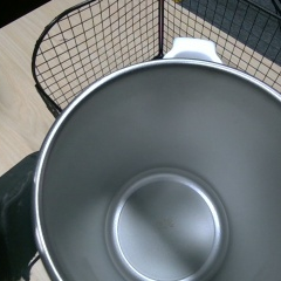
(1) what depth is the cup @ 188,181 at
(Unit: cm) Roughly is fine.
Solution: 11cm
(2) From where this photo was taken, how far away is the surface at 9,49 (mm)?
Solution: 465mm
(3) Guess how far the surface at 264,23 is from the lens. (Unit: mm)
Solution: 1221mm
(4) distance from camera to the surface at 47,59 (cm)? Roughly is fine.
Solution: 45cm
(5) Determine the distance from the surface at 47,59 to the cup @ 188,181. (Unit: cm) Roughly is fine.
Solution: 42cm
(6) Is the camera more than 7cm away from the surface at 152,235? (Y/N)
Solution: Y
